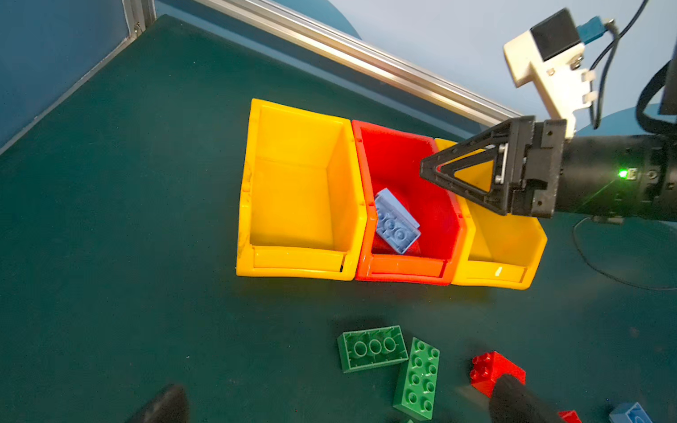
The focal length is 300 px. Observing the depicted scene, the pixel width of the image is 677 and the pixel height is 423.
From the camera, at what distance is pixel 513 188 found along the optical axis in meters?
0.221

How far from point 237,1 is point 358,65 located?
193mm

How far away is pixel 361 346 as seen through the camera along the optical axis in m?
0.287

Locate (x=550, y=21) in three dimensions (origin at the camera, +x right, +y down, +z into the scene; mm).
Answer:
(155, -130, 221)

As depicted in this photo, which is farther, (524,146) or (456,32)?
(456,32)

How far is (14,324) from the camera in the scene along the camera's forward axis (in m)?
0.228

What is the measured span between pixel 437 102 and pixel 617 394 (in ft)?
1.460

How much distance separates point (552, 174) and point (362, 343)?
204mm

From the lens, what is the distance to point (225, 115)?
0.408m

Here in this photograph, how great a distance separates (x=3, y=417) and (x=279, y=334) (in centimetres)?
19.4

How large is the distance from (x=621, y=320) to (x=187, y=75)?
714mm

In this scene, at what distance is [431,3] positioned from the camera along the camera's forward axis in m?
0.452

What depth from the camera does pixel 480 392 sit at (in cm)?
31.8

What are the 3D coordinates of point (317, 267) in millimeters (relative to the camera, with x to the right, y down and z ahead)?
(-21, 52, 298)

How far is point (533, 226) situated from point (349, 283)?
9.33 inches

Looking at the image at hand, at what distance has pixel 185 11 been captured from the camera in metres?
0.486

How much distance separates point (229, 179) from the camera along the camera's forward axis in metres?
0.356

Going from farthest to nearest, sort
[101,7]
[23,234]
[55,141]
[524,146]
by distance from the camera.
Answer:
1. [101,7]
2. [55,141]
3. [23,234]
4. [524,146]

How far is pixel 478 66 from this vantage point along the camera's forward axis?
1.652ft

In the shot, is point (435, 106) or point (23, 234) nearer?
point (23, 234)

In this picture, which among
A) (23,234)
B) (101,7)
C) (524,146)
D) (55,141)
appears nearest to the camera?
(524,146)

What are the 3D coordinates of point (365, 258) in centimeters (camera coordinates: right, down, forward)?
(2.7, 4.6, 30.6)

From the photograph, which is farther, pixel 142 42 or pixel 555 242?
pixel 555 242
